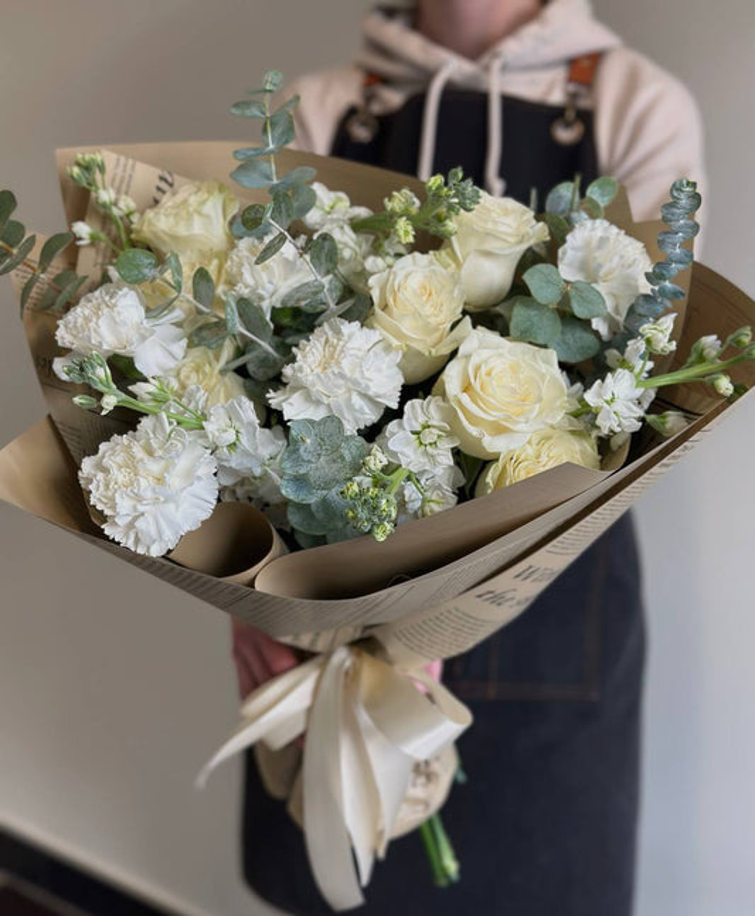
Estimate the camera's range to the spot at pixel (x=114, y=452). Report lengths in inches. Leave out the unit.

29.2

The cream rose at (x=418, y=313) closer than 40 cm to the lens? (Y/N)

N

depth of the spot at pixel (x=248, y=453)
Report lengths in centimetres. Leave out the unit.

75.9

